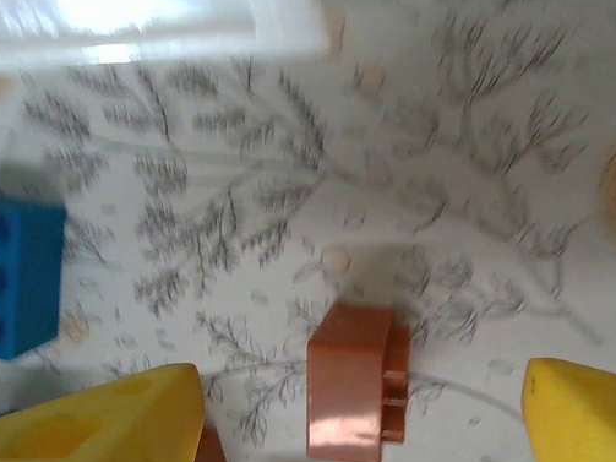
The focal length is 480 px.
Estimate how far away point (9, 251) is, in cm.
14.3
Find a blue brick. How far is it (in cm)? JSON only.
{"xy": [6, 277], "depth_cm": 14.3}
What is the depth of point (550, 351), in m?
0.140
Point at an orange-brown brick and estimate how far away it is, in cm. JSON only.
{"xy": [352, 398], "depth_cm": 11.8}
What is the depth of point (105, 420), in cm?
6.9
